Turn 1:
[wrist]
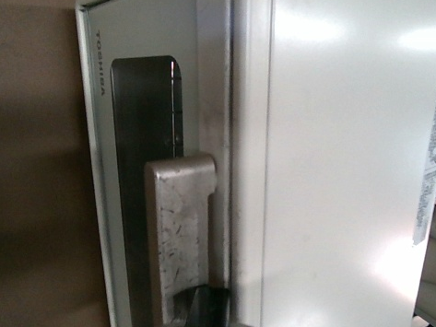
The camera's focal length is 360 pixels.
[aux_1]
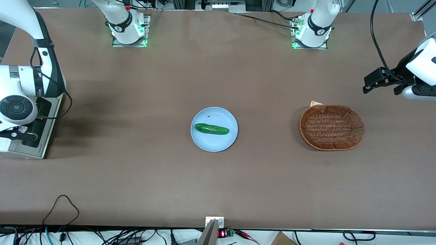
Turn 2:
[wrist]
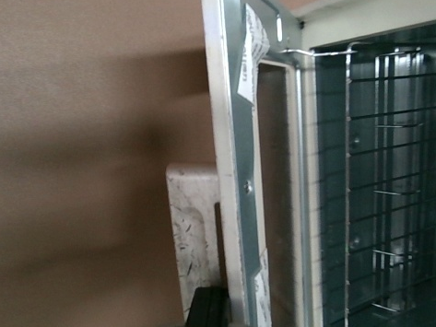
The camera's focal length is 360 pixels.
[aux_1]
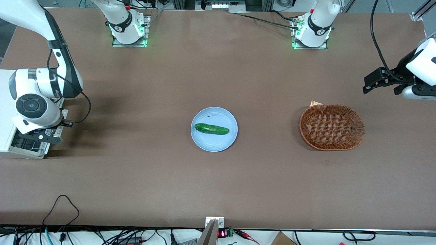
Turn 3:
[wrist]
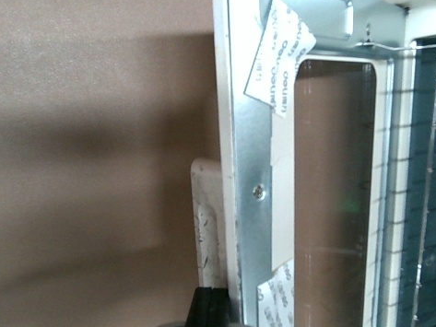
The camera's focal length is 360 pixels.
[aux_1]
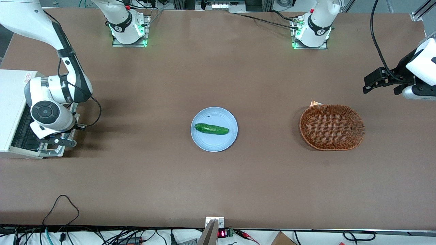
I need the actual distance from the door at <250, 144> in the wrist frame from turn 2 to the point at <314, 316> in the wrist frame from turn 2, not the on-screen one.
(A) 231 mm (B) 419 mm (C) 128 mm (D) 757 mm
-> A
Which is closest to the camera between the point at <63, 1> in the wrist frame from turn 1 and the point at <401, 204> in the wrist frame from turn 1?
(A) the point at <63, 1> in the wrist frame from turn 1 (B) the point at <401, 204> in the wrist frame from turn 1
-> B
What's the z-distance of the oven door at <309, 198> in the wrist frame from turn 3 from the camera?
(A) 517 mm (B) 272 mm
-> B
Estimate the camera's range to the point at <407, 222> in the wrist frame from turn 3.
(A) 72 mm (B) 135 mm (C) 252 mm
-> C
